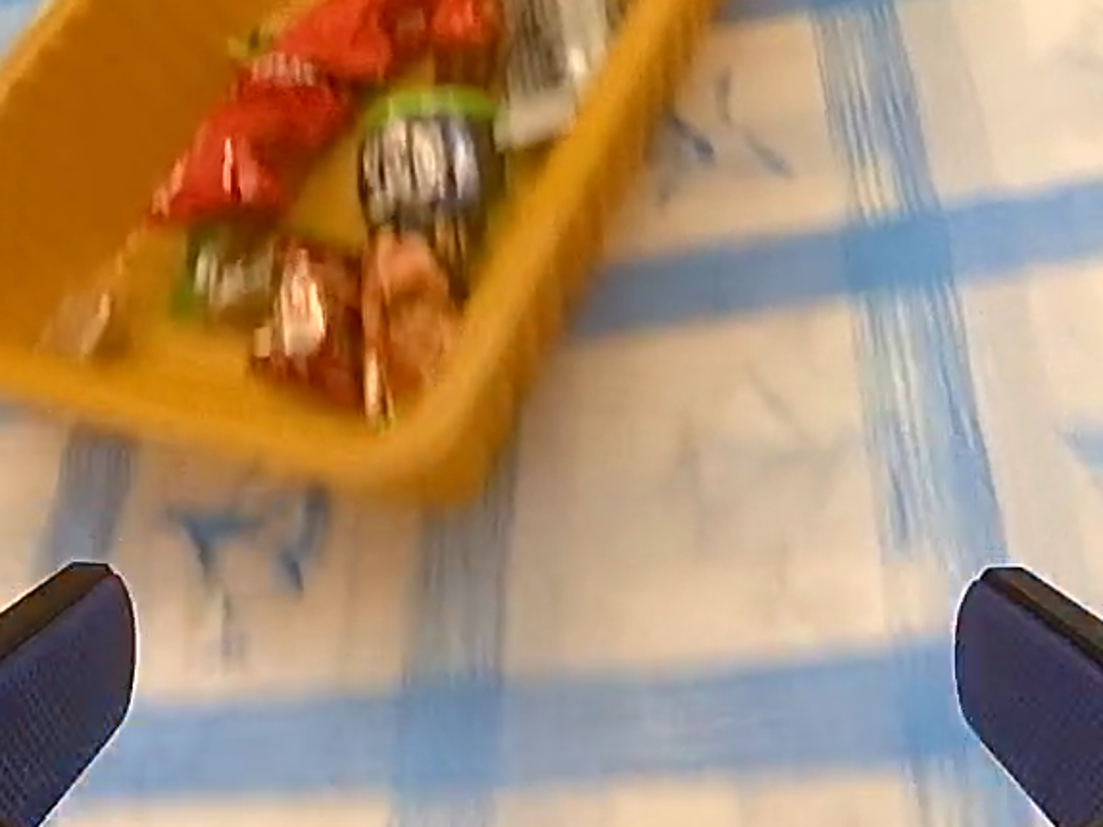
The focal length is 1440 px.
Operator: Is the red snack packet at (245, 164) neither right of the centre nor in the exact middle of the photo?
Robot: yes
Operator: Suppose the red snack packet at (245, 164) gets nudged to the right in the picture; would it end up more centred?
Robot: yes
